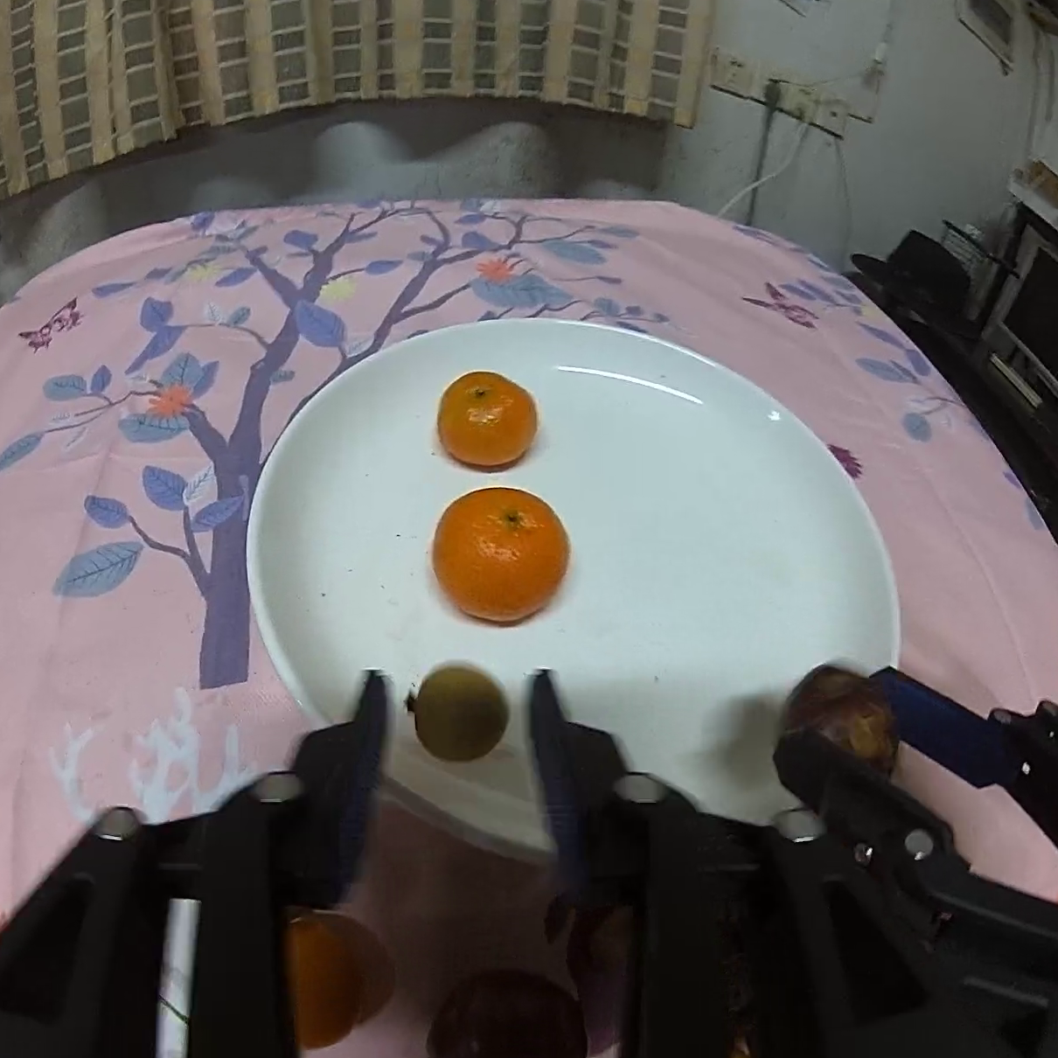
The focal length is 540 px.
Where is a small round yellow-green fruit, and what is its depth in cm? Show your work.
Position in the image: (461, 707)
Edges: (425, 746), (492, 679)
Span in pixels = √((492 − 425)² + (746 − 679)²) = 95 px
Physical span ≈ 2.5 cm
Distance from the camera = focal length × physical span / span in pixels = 540 × 2.5 / 95 = 14.2 cm
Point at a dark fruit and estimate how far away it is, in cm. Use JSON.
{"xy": [839, 704], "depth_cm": 10.8}
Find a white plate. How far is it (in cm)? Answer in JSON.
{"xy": [727, 558], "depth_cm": 20.9}
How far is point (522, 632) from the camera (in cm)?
18.7
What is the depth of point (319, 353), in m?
0.295
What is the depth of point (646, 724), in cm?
16.7
